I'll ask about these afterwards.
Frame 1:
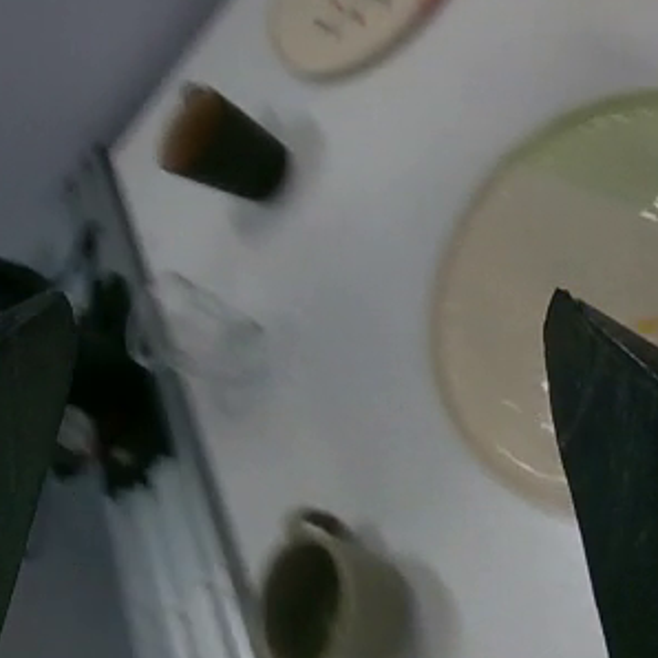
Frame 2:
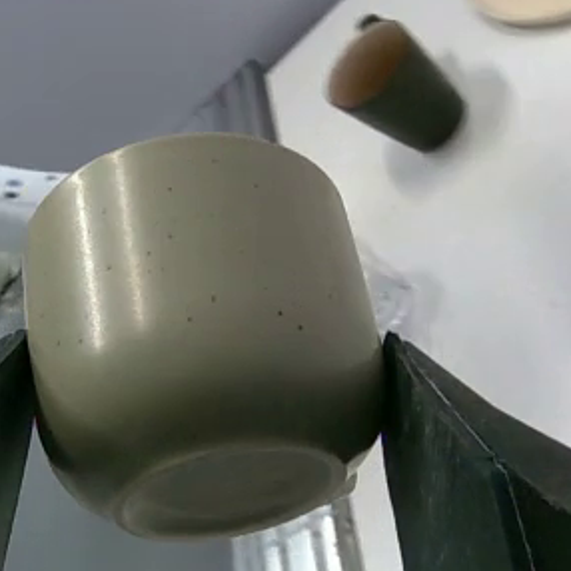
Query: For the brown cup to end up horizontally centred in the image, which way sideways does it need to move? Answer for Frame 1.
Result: right
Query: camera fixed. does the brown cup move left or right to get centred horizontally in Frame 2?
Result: left
